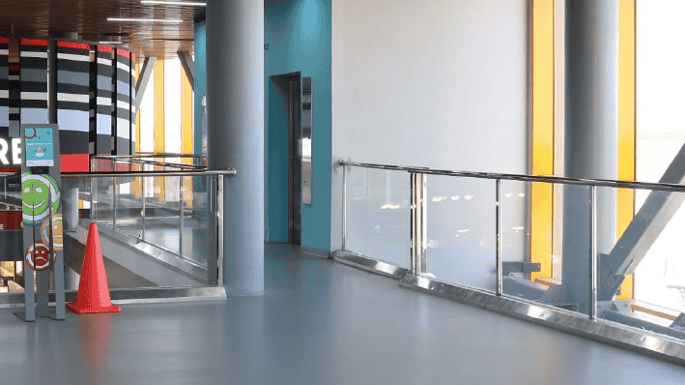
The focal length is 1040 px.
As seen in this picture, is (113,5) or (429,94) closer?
(429,94)

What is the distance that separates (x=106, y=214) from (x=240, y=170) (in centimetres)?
261

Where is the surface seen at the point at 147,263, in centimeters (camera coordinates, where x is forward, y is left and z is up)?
(1167, 219, -81)

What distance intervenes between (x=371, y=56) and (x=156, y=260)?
3.60m

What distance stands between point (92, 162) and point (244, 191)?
12.0 m

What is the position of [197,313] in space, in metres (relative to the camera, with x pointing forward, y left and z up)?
(8.34, 1.16, -0.96)

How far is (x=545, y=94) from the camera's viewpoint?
45.3 feet

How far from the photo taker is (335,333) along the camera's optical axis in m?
7.66

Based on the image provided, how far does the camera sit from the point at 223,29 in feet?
31.7

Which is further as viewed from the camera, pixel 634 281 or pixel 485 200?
pixel 485 200

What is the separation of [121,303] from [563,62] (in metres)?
7.39

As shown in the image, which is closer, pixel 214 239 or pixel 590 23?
pixel 214 239

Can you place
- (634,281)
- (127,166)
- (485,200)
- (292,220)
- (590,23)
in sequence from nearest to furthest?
1. (634,281)
2. (485,200)
3. (590,23)
4. (292,220)
5. (127,166)

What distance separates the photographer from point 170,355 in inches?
263

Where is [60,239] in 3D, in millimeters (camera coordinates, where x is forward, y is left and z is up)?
(7973, 2193, -376)

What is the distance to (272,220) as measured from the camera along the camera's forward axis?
46.2 ft

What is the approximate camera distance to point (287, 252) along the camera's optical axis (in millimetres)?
12855

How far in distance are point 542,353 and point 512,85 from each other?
704 cm

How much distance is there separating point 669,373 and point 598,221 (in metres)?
1.54

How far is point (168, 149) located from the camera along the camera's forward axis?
32.2 meters

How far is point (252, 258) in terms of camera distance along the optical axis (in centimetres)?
960

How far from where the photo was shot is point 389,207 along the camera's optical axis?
11119 millimetres

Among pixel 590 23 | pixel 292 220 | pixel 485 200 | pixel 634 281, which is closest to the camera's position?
pixel 634 281
